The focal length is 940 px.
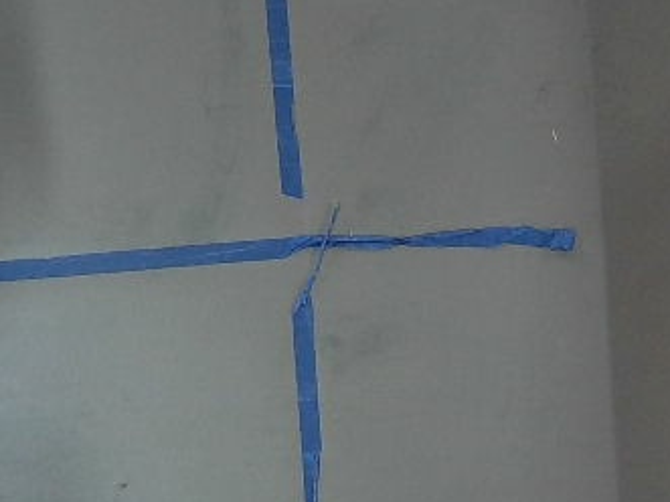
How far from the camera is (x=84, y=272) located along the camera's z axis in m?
0.443

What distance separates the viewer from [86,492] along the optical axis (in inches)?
17.67

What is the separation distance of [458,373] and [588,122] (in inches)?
5.36

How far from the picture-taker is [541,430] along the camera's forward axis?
46.5cm

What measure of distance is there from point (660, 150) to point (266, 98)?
19.2 cm

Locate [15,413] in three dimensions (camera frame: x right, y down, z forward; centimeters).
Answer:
(-15.3, 7.8, 44.4)

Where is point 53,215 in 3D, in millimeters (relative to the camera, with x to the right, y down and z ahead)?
(-132, -17, 440)

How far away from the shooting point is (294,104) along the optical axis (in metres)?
0.445

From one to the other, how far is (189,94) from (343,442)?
0.183 meters

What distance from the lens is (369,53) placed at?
0.447 metres

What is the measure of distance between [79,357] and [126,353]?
2.2 centimetres

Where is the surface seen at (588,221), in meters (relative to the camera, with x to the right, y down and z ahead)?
(0.123, -0.014, 0.460)

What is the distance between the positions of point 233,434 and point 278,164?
0.432 ft

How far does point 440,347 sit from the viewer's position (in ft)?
1.503

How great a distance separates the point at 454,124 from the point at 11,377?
0.243 metres

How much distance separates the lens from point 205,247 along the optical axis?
1.465 ft

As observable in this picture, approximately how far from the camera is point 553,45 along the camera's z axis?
0.453 metres

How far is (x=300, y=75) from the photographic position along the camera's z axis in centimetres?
44.5
